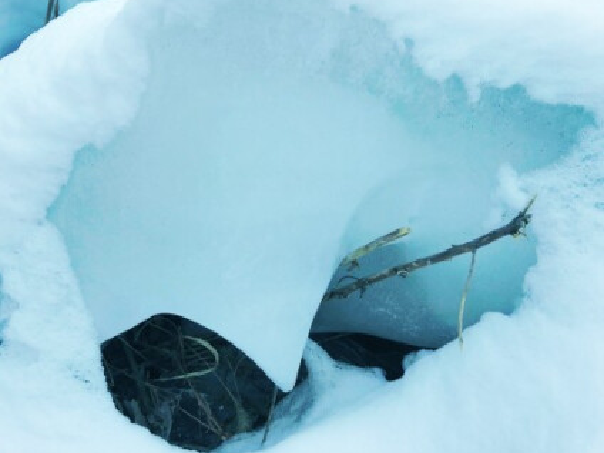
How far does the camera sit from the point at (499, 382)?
76.2 cm
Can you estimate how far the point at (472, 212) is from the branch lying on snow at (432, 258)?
4.6 cm
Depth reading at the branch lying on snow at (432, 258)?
81.9 cm
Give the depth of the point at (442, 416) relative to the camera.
78.0 cm
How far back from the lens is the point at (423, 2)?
72.5 cm
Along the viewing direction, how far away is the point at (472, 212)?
80.5 cm
